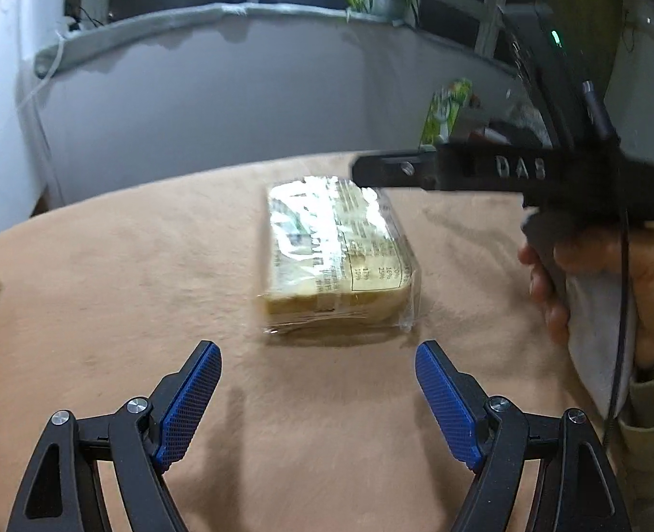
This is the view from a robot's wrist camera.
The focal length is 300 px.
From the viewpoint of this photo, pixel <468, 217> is 10.7 inches away.
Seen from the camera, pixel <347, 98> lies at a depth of 27.5 inches.
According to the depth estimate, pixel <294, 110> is 26.0 inches from the camera.
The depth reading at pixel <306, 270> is 6.0 inches.
